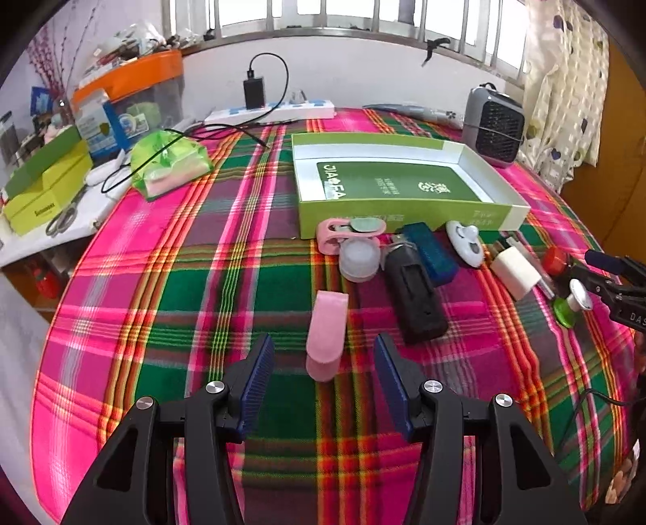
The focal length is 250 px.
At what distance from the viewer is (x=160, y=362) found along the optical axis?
0.418 feet

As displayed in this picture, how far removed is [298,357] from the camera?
13.5 centimetres

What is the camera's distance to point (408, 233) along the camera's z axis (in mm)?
181

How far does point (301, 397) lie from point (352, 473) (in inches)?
1.97

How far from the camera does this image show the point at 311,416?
11.4cm

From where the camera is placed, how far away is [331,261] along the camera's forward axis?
180mm

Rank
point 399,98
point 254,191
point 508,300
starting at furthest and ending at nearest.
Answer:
point 399,98 → point 254,191 → point 508,300

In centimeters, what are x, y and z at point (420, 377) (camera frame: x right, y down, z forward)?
(3.6, 3.8, 8.0)

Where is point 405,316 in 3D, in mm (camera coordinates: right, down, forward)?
(48, 24, 137)

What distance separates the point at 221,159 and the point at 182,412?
0.321m

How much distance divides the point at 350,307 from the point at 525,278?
5.70 inches

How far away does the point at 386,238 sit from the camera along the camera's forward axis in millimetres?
194

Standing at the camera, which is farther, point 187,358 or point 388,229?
point 388,229

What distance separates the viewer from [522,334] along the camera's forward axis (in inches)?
5.49

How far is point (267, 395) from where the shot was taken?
12.1cm

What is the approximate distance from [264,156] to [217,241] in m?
0.158

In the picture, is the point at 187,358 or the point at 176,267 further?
the point at 176,267

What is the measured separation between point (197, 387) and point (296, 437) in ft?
0.207

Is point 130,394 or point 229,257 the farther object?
point 229,257

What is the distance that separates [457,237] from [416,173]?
13.4cm

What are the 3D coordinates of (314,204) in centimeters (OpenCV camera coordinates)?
(-0.5, -4.9, 16.7)

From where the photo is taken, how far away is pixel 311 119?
0.413 metres

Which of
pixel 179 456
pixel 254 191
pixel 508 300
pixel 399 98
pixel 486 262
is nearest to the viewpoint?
pixel 179 456
